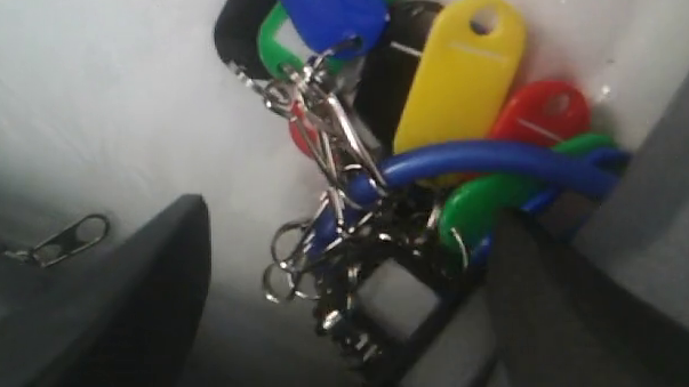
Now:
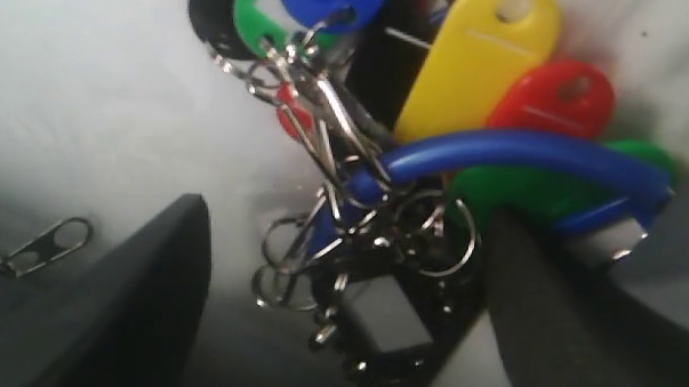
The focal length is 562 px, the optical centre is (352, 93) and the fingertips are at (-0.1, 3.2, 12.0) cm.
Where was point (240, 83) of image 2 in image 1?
[258, 98]
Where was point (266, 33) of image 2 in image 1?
[285, 62]
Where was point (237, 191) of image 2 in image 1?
[250, 198]
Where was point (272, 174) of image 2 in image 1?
[283, 183]
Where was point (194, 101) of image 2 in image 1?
[218, 115]
